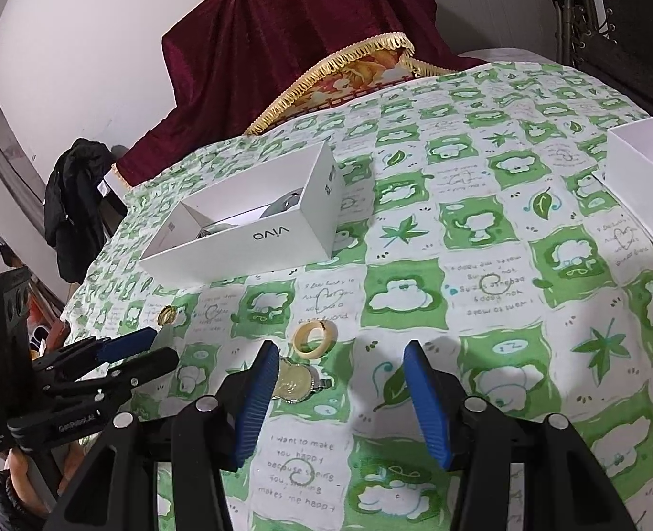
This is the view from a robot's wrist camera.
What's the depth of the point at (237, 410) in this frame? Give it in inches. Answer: 2.8 inches
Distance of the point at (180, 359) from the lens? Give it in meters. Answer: 0.193 meters
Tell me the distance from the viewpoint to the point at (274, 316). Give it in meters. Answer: 0.181 meters
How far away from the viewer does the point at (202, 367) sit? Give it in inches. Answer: 7.0 inches
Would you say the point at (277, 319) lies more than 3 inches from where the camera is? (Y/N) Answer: Y
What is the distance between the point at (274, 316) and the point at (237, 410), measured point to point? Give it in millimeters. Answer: 110 millimeters
